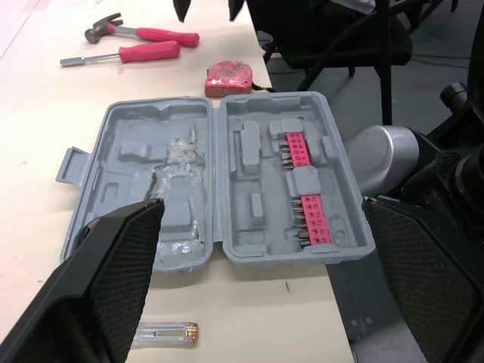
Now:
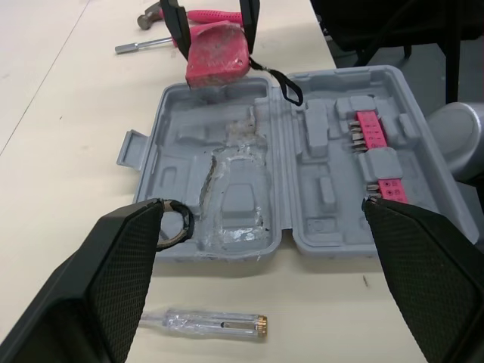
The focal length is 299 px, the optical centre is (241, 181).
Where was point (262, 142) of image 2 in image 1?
[201, 160]
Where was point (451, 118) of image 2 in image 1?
[372, 138]
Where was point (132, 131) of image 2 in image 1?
[73, 148]
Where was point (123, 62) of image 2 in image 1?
[68, 76]
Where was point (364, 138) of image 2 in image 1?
[291, 157]
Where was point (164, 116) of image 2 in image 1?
[107, 133]
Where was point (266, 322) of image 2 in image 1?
[196, 328]
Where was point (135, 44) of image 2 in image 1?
[82, 58]
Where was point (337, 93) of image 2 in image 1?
[271, 115]
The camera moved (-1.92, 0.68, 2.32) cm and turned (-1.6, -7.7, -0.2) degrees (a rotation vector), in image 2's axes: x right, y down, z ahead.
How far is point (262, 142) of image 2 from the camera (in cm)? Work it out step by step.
In image 1: (201, 160)
Lens distortion: small
Corrected for the turn = (201, 160) rotated by (1.6, 7.7, 0.2) degrees = (241, 152)
Parallax in x = 241 - 262 = -21 px
Pixels from centre = 241 - 241 = 0 px
Depth = (focal length * move right - pixels from centre * move ahead) / parallax = (299 * (-1.92) - 0 * 2.32) / (-21) = (-574.08 - 0) / (-21) = -574.08 / (-21) = 27.3 cm
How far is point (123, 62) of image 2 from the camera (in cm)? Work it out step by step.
In image 1: (68, 76)
Lens distortion: small
Corrected for the turn = (68, 76) rotated by (1.6, 7.7, 0.2) degrees = (117, 73)
Parallax in y = 73 - 62 = 11 px
Pixels from centre = 73 - 181 = -108 px
Depth = (focal length * move down - pixels from centre * move ahead) / parallax = (299 * 0.68 - (-108) * 2.32) / 11 = (203.32 - (-250.56)) / 11 = 453.88 / 11 = 41.3 cm
